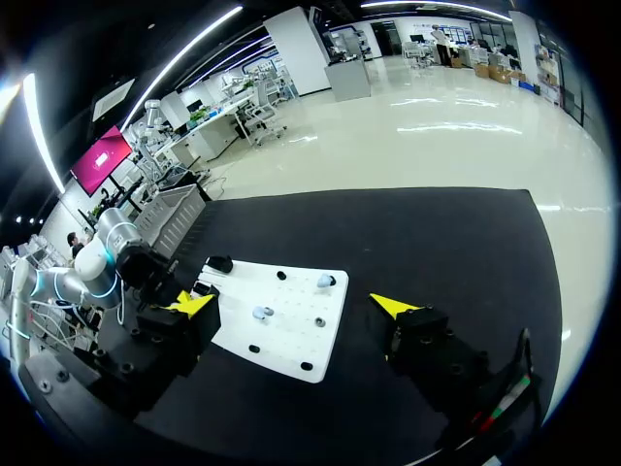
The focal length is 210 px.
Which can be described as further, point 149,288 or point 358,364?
point 149,288

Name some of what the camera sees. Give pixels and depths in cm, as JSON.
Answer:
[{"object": "board", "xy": [292, 340], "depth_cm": 24.1}]

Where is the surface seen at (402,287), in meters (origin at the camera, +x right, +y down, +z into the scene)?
(0.134, 0.080, 0.236)

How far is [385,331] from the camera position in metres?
0.077

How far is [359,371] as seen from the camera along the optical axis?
18.7cm

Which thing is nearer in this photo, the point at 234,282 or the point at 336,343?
the point at 336,343

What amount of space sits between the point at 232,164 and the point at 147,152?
1.370 m

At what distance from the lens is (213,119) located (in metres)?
2.978

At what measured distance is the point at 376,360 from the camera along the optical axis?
18.9 cm

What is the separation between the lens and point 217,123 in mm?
3498

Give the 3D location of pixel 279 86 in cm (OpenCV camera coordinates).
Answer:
(-48.2, -348.9, 424.2)

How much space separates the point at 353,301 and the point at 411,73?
5.791 metres

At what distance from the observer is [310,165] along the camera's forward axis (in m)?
2.066

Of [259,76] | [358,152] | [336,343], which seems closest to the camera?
[336,343]

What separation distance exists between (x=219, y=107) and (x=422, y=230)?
470.5 cm

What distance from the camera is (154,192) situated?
7.220 feet

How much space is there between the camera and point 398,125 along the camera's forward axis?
200.8 centimetres

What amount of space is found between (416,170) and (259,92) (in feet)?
8.612
